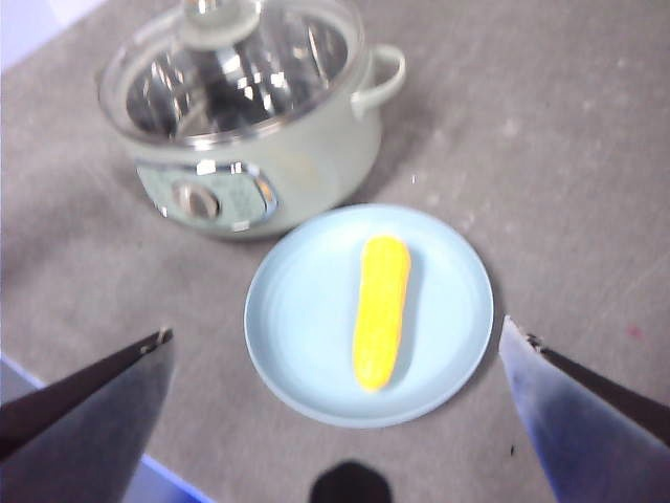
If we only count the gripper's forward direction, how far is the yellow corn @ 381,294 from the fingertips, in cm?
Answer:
21.3 cm.
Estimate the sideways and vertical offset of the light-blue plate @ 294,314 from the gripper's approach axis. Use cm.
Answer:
Left 4.1 cm and down 12.5 cm.
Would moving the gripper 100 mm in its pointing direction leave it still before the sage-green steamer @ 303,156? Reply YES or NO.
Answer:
YES.
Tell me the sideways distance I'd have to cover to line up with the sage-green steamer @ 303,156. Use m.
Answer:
Left 0.032 m.
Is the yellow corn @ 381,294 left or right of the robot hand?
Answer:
Right.
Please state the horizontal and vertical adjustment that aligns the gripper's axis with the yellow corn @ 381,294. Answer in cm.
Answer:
Right 3.0 cm and down 9.3 cm.
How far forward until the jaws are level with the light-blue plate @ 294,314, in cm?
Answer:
24.0 cm.
